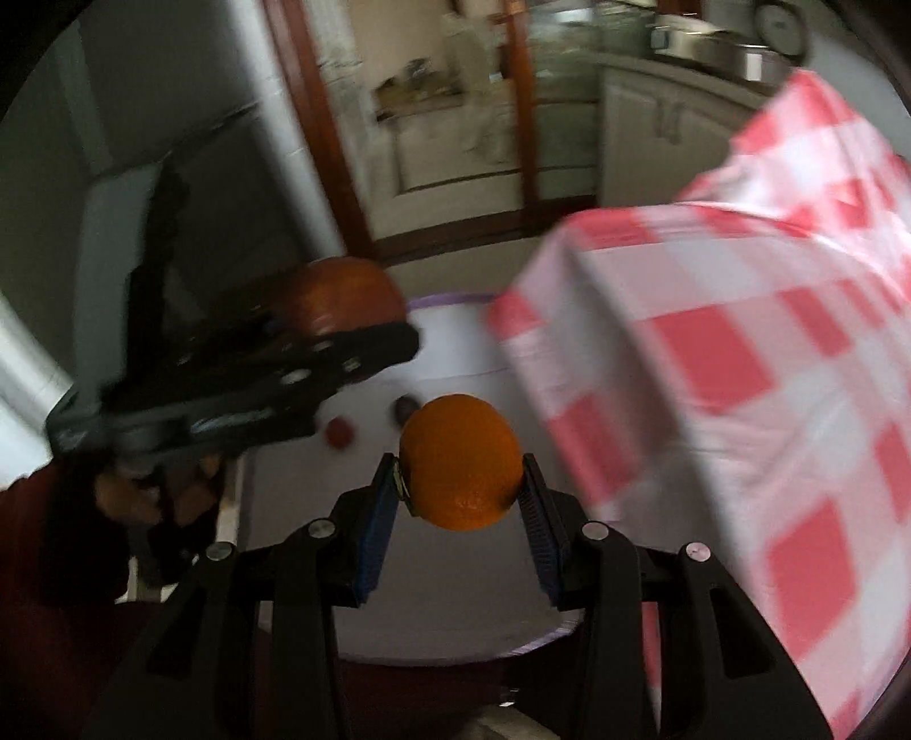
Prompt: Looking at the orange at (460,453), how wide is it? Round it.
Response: 0.04 metres

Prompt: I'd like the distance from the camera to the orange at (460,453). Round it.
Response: 0.10 metres

